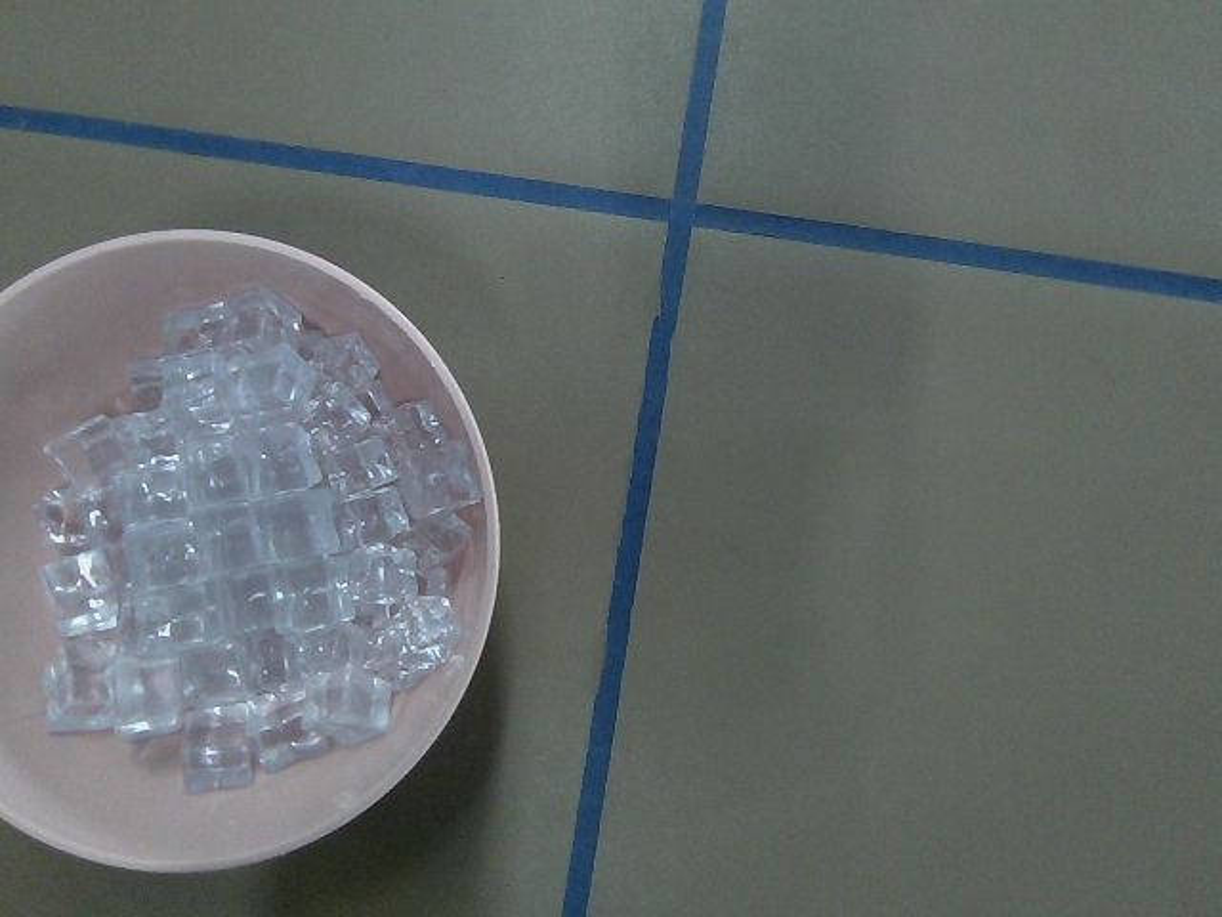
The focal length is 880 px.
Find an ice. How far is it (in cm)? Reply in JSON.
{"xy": [218, 763], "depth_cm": 31.7}
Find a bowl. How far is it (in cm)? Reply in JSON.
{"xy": [96, 793], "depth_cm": 29.9}
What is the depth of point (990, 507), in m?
0.370
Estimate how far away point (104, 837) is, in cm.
27.9
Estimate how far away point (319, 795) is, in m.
0.301
